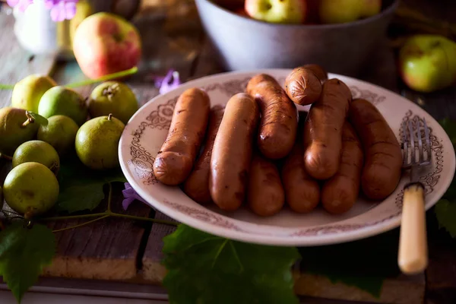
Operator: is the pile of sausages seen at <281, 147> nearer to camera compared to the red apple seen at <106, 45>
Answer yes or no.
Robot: Yes.
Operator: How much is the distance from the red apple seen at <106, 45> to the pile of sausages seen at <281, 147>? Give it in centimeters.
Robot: Roughly 34.7 cm.
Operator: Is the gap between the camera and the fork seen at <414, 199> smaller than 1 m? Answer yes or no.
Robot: Yes.
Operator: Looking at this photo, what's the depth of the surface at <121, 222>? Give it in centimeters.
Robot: Roughly 78.9 cm.
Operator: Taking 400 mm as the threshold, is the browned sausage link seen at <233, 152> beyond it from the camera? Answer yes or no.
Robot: Yes.
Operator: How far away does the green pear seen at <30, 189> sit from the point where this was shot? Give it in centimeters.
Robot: Roughly 75.6 cm.
